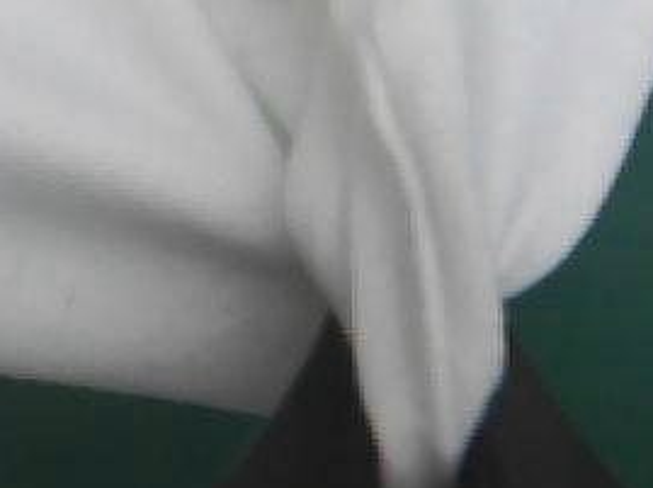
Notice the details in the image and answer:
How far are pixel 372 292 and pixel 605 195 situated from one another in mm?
90

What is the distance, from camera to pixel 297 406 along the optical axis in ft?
0.325

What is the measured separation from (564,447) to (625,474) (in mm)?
143

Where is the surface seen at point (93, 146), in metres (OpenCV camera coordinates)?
(-0.037, -0.016, 0.193)

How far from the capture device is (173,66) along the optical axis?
0.622ft

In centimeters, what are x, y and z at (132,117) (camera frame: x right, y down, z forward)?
(-3.1, -2.0, 19.2)

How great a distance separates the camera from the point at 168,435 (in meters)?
0.240

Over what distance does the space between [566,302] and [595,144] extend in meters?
0.038

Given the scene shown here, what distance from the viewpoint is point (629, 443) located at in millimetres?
226

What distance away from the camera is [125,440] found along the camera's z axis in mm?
242

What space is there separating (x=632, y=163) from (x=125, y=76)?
3.46 inches

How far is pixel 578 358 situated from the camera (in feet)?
0.728

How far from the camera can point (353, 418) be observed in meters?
0.097

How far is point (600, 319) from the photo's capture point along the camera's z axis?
0.717 ft

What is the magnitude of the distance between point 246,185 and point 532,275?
5.0 cm

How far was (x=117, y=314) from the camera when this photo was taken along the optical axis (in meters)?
0.209

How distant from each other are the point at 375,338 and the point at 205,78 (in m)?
0.089

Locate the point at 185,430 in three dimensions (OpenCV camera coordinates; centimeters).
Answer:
(-2.7, 3.5, 23.9)
